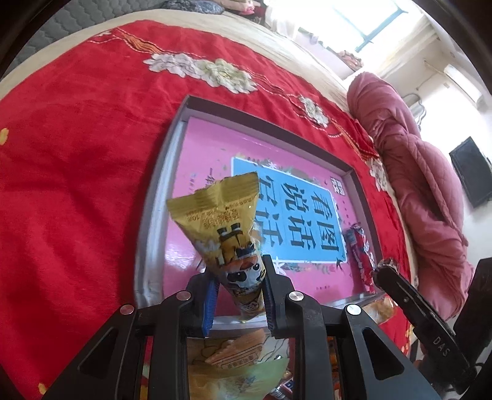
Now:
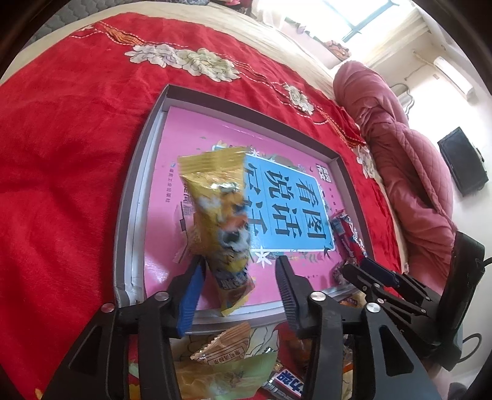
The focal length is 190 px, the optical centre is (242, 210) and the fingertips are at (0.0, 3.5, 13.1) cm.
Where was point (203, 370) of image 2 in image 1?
[215, 374]
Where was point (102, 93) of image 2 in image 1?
[123, 100]
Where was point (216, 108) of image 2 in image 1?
[235, 121]
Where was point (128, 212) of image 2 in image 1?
[149, 219]
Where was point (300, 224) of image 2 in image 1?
[314, 236]
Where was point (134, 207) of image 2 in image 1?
[155, 214]
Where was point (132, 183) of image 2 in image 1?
[153, 192]
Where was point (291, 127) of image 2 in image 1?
[306, 141]
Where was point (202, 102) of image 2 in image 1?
[221, 114]
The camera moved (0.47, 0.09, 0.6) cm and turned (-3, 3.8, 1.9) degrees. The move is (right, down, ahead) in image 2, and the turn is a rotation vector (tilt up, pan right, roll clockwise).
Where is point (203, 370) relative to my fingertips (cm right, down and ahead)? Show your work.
In image 1: (215, 374)
Lens distortion: too large to triangulate
Estimated depth ≈ 8.2 cm
Right of the camera ≈ -2.4 cm
Down from the camera ≈ 9.5 cm
From the fingertips = (right, down, depth) - fingertips = (-2.4, 9.5, 8.2) - (0.0, 3.5, 13.1) = (-2.4, 6.0, -4.9) cm
Would closing now pinch that exact spot? no
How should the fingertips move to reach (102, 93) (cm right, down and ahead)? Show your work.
In image 1: (123, 100)
Lens distortion: too large to triangulate
Estimated depth ≈ 13.6 cm
Right of the camera ≈ -15.4 cm
Down from the camera ≈ -13.0 cm
From the fingertips = (right, down, depth) - fingertips = (-15.4, -13.0, 13.6) - (0.0, 3.5, 13.1) = (-15.4, -16.5, 0.5) cm
Would closing now pinch that exact spot? no
